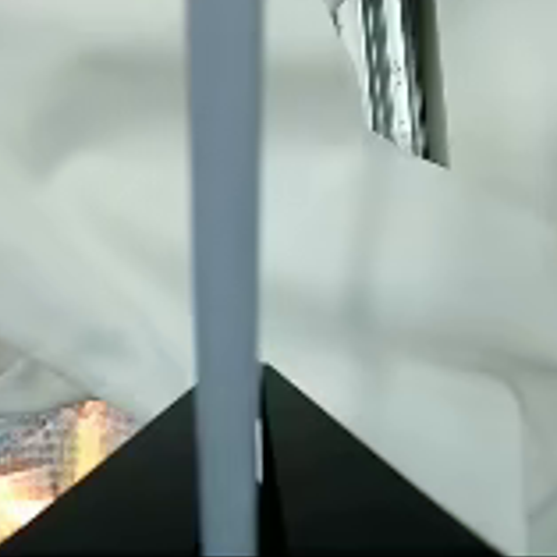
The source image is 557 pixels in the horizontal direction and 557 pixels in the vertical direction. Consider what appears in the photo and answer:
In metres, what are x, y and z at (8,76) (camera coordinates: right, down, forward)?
(-0.090, -0.068, 0.279)

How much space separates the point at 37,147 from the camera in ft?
0.94

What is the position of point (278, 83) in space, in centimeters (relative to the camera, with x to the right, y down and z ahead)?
(0.0, -7.4, 32.3)

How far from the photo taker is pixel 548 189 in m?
0.37

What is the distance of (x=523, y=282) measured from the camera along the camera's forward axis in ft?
1.17

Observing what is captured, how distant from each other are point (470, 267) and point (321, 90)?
0.310ft

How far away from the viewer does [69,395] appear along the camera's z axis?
11.88 inches

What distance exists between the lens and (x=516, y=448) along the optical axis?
34.7 cm

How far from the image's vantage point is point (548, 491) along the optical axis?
0.34 m

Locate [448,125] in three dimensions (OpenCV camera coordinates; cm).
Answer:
(7.1, -6.4, 35.9)

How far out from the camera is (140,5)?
289 mm

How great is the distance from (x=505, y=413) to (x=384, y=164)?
111 mm

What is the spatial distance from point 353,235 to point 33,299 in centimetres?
12.8

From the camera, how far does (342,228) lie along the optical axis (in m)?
0.34

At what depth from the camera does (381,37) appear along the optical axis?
353mm

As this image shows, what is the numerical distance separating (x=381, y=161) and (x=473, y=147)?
43 millimetres

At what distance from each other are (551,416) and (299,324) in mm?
110

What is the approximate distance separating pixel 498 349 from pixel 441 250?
0.152ft
